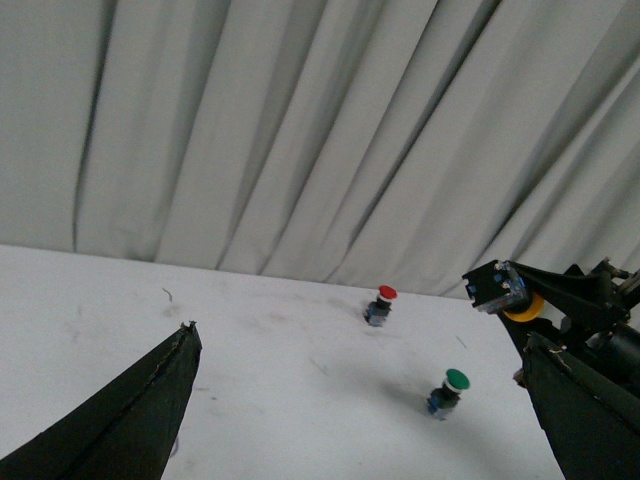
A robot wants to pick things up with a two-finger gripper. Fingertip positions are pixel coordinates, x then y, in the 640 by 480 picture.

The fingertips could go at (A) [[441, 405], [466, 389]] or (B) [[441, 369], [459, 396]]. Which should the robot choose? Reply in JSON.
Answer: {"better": "A", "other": "finger_hits_object"}

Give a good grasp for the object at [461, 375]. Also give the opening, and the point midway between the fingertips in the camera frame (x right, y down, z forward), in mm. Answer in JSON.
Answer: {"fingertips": [[432, 379], [466, 405]], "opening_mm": 58, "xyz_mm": [194, 222, 600]}

